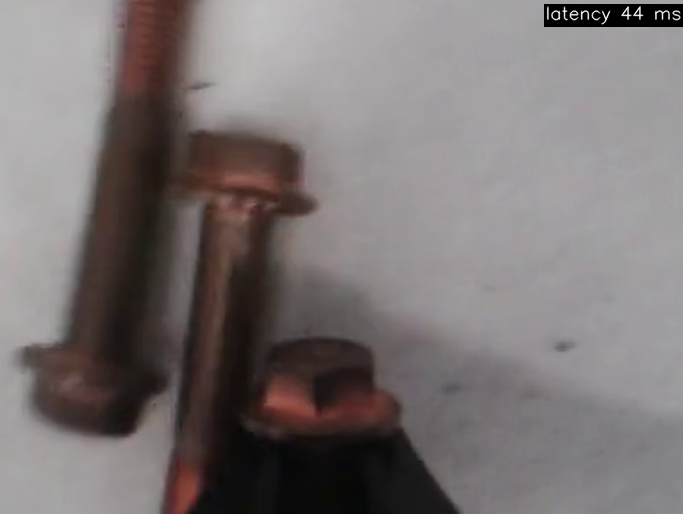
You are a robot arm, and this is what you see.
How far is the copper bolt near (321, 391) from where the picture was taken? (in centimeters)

10.5 centimetres

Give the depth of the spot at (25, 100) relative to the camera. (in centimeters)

13.6 centimetres

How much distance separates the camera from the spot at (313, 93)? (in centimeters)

13.5 centimetres

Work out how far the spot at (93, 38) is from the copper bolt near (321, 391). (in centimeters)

6.8 centimetres

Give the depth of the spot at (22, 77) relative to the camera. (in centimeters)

13.6 centimetres

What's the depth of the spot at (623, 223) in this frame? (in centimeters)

13.6 centimetres

